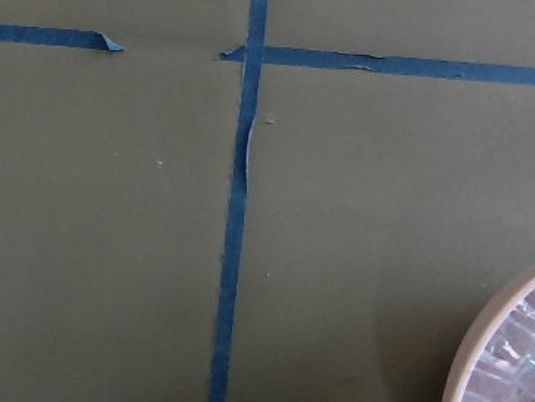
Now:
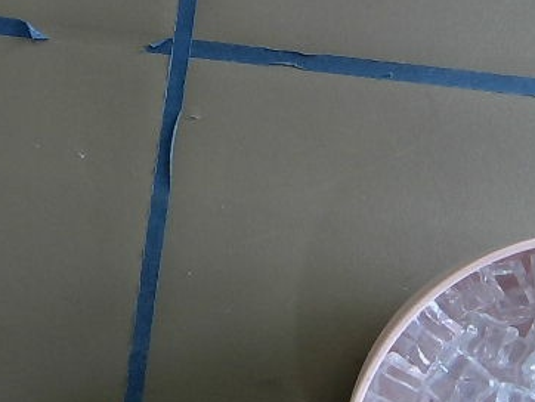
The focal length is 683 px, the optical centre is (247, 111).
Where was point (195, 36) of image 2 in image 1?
[267, 42]
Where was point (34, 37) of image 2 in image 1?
[111, 49]
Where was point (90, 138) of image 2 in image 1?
[168, 144]
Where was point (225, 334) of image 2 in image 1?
[306, 334]
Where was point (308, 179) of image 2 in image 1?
[382, 179]
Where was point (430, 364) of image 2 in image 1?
[520, 358]
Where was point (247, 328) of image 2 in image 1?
[328, 328]
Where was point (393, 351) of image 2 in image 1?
[482, 345]
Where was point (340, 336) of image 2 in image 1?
[420, 333]
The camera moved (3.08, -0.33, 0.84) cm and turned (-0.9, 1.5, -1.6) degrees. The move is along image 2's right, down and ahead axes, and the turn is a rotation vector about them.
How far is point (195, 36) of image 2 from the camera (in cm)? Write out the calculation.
In image 1: (267, 42)
Lens distortion: small
Without the rotation = (267, 42) rotated by (0.9, -1.5, 1.6) degrees = (251, 32)
Shift in x = 251 - 195 = 56 px
Pixels from centre = 251 - 247 = 4 px
Depth = (focal length * move right - pixels from centre * move ahead) / shift = (683 * 3.08 - 4 * 0.84) / 56 = (2103.64 - 3.36) / 56 = 2100.28 / 56 = 37.5 cm
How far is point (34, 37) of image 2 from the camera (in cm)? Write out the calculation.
In image 1: (111, 49)
Lens distortion: small
Without the rotation = (111, 49) rotated by (0.9, -1.5, 1.6) degrees = (94, 34)
Shift in x = 94 - 34 = 60 px
Pixels from centre = 94 - 247 = -153 px
Depth = (focal length * move right - pixels from centre * move ahead) / shift = (683 * 3.08 - (-153) * 0.84) / 60 = (2103.64 - (-128.52)) / 60 = 2232.16 / 60 = 37.2 cm
